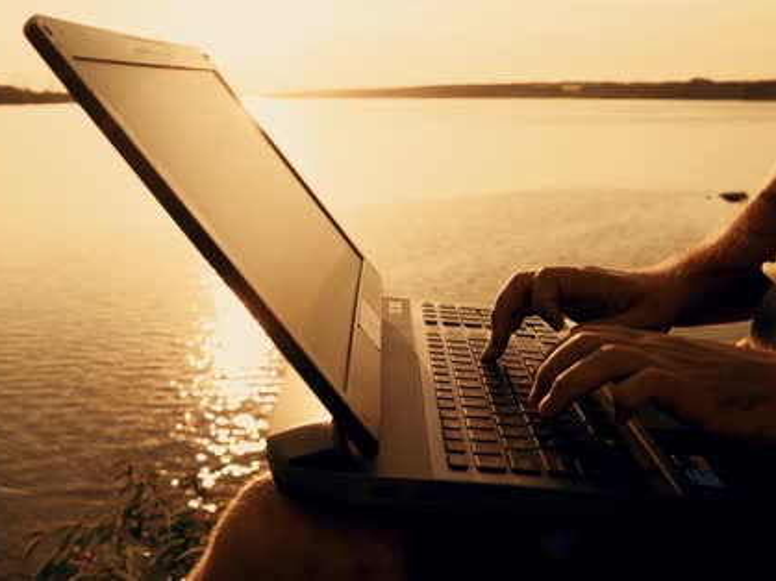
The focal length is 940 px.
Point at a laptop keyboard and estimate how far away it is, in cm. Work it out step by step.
Pixel: (504, 402)
Endpoints: (421, 311), (597, 474)
Size in the image = sqrt((597 - 421)^2 + (474 - 311)^2) = 240 px
Real size: about 15.8 cm
Depth = focal length * real size / size in the image = 940 * 15.8 / 240 = 61.9 cm
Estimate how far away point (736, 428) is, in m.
0.56
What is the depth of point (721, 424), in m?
0.56
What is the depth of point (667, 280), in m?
0.90
